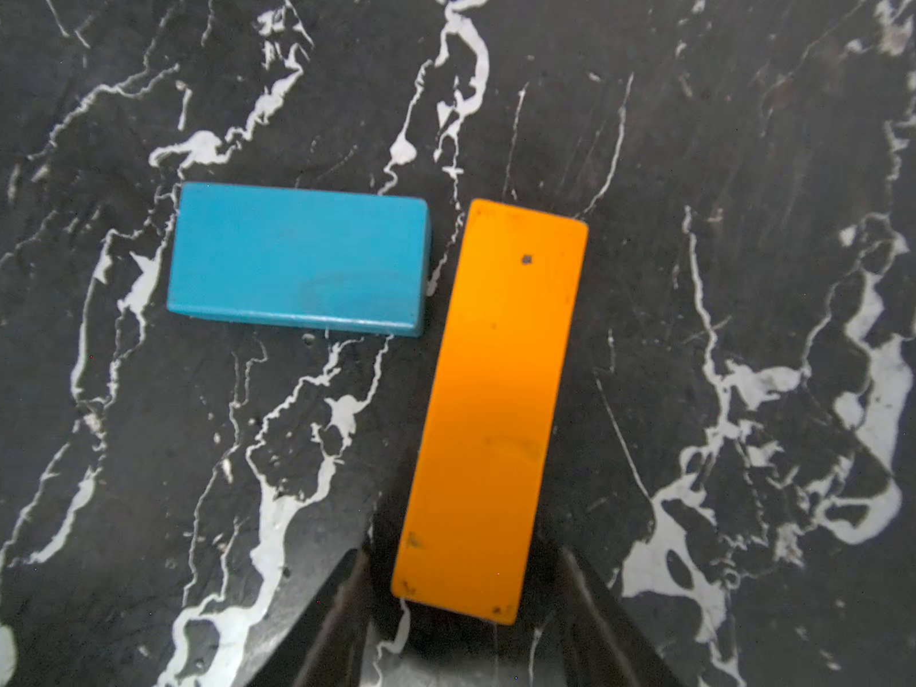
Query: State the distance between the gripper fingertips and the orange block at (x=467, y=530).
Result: roughly 1.9 centimetres
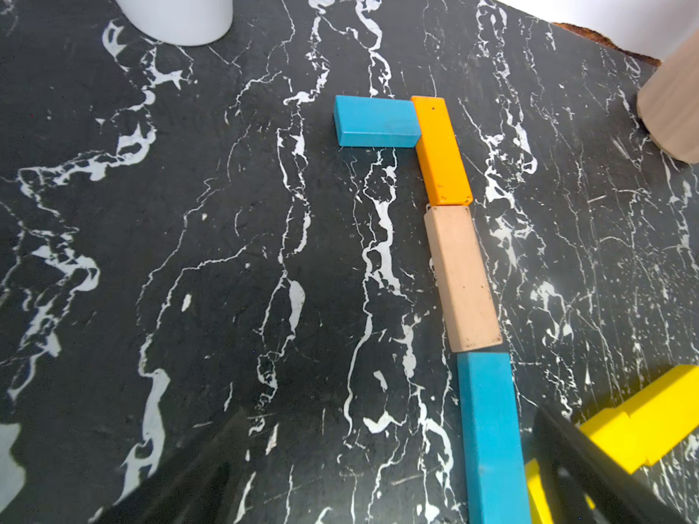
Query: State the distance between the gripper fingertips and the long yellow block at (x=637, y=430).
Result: roughly 19.2 centimetres
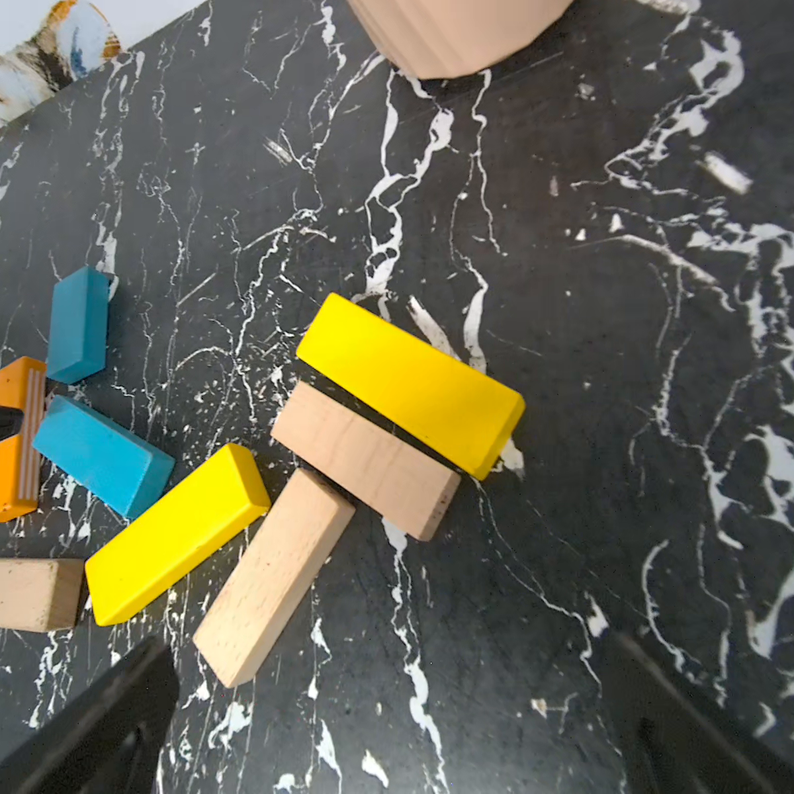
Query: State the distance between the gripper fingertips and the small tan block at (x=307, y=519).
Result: roughly 8.0 centimetres
